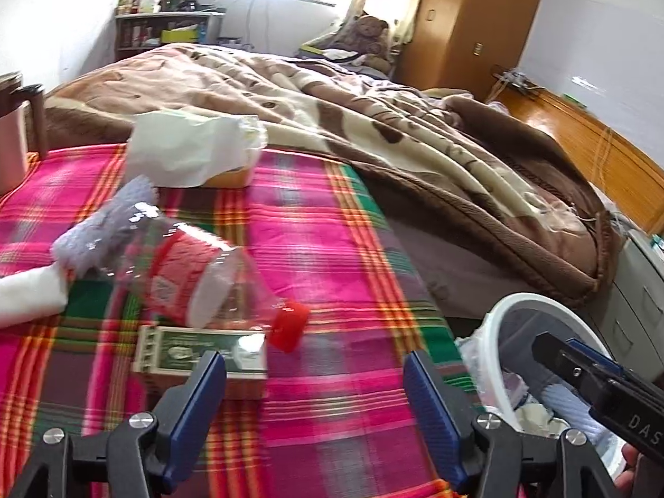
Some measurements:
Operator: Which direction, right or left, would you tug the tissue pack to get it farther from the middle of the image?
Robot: left
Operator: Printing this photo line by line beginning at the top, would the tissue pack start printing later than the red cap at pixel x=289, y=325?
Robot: no
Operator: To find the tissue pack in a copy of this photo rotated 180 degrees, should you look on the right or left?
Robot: right
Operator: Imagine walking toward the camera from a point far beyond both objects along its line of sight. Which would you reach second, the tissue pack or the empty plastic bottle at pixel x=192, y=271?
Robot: the empty plastic bottle
